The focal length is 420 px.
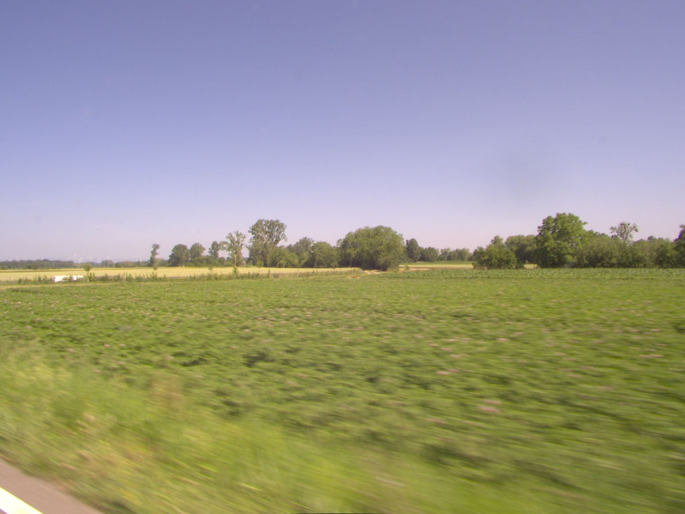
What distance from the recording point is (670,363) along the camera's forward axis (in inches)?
288

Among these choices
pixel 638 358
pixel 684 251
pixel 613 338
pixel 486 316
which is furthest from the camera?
pixel 684 251

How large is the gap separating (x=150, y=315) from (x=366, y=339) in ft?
28.0

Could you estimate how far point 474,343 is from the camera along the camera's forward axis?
9.46 meters

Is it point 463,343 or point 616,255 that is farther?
point 616,255

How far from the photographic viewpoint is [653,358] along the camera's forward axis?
7.77 meters

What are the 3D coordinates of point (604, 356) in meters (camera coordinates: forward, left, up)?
(8.15, -5.04, -1.84)

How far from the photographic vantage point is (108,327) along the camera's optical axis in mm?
11436

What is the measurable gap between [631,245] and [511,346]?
78.3 meters

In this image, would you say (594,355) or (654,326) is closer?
(594,355)

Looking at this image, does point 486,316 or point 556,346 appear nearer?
point 556,346

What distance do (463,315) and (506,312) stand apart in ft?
5.26

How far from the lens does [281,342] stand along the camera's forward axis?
8.55 m

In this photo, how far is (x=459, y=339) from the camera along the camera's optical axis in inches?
398

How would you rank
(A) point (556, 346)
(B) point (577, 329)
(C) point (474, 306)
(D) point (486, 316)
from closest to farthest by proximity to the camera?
(A) point (556, 346)
(B) point (577, 329)
(D) point (486, 316)
(C) point (474, 306)

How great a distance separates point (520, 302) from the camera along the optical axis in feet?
66.9

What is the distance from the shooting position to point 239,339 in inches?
368

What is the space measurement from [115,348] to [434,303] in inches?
602

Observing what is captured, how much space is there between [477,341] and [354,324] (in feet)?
11.8

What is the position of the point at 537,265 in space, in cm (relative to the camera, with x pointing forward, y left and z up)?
(8055, -3709, -152)

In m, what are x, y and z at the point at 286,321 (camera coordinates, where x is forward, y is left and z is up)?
(13.28, 1.78, -1.97)

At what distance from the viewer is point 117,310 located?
15.6 m

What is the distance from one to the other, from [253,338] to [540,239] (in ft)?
262
